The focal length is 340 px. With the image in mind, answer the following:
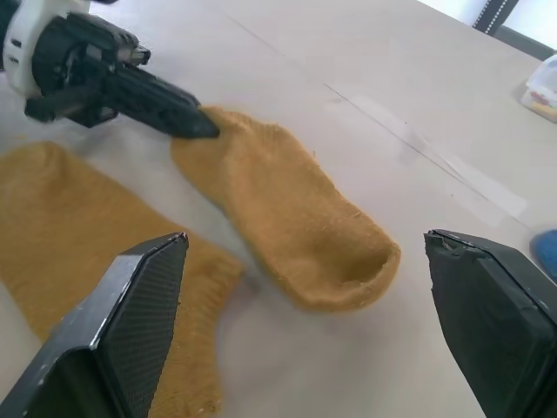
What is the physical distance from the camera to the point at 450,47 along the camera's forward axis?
1.583ft

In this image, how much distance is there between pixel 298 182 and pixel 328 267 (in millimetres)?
59

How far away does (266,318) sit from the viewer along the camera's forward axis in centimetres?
17.3

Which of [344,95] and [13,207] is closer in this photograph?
[13,207]

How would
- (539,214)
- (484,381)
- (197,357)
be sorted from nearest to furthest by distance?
(484,381) < (197,357) < (539,214)

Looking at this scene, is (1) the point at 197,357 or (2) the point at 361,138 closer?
(1) the point at 197,357

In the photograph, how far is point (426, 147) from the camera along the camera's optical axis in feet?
1.00

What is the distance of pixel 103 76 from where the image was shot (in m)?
0.20

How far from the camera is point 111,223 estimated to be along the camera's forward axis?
0.18 meters

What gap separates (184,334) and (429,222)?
18.0 centimetres

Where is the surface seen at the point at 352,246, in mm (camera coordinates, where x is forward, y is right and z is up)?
(179, 41, -20)

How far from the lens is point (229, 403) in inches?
5.61

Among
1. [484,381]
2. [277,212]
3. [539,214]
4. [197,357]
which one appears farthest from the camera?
[539,214]

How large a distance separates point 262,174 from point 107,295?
6.17 inches

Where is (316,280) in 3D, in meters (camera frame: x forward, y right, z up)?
(0.178, 0.022, -0.037)

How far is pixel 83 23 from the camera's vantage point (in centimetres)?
19.2

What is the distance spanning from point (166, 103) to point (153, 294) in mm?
162

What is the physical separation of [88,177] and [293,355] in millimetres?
152

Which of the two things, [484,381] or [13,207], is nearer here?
[484,381]

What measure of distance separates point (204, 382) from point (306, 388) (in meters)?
0.05

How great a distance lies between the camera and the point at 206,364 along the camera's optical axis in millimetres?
144

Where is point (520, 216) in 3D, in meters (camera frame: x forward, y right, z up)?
(0.266, 0.192, -0.006)

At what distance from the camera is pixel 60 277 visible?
6.36 inches
